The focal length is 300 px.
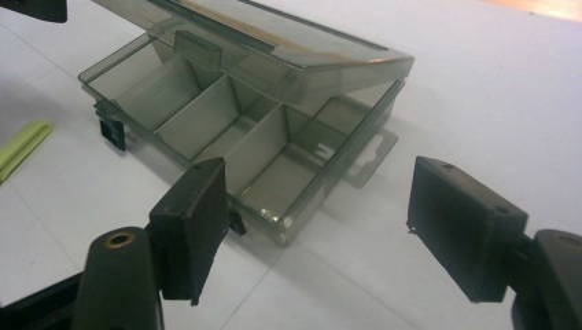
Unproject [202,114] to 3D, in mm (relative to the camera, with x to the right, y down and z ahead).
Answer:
(-59, -33, 201)

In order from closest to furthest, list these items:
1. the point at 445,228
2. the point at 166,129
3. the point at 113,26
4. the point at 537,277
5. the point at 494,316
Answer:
the point at 537,277, the point at 445,228, the point at 494,316, the point at 166,129, the point at 113,26

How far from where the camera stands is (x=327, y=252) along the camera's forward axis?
0.563ft

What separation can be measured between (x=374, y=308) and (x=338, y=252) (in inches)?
1.33

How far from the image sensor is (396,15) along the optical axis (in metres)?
0.293

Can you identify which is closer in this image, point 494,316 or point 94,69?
point 494,316

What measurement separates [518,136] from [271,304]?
195 millimetres

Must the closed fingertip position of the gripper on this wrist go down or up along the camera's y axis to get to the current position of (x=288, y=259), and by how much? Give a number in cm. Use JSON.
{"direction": "down", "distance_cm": 4.8}

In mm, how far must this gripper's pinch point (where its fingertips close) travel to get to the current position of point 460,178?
49

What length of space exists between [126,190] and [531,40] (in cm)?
34.8

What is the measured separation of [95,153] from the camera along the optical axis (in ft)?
0.758

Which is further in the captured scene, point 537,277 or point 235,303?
point 235,303

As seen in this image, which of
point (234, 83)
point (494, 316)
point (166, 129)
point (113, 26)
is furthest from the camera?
point (113, 26)

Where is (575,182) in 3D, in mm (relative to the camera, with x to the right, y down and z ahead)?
(173, 11, 180)

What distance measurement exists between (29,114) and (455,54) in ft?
1.236

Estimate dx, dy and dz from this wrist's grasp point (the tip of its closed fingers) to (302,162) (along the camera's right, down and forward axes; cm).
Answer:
(-0.1, -0.8, 9.2)

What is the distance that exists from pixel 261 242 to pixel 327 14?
0.802 ft

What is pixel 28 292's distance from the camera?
17.6cm

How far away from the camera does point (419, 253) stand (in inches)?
6.54

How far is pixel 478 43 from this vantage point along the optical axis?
25.8 centimetres

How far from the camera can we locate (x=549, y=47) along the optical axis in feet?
0.810

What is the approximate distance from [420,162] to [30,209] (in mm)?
253

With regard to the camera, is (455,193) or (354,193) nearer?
(455,193)

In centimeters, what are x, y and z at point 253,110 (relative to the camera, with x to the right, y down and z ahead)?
(-2.7, -3.9, 21.6)

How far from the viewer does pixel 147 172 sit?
21.6 cm

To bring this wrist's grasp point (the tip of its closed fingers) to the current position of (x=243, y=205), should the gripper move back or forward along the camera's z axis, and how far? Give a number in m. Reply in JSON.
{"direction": "forward", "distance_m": 0.038}

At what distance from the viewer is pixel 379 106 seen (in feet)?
0.576
